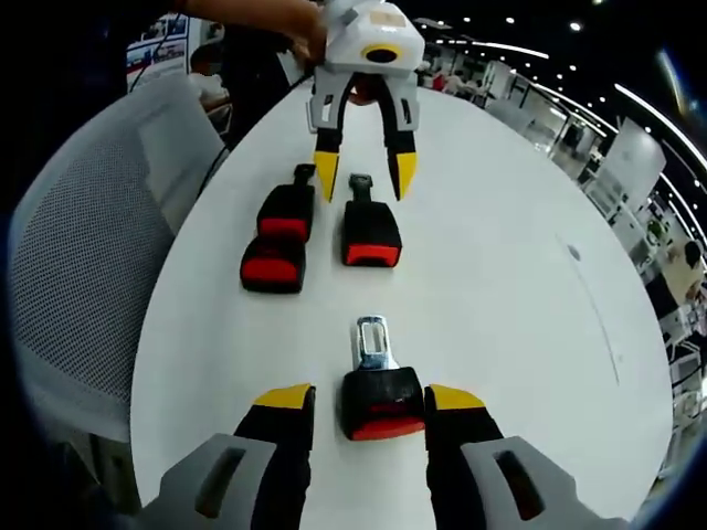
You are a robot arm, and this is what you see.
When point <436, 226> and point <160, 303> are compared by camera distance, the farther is point <436, 226>.
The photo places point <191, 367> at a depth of 140 millimeters.
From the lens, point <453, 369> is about 170 millimeters away.
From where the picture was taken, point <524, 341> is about 191 millimeters away.
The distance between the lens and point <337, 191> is 280 millimeters.
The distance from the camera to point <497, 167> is 441 millimeters.
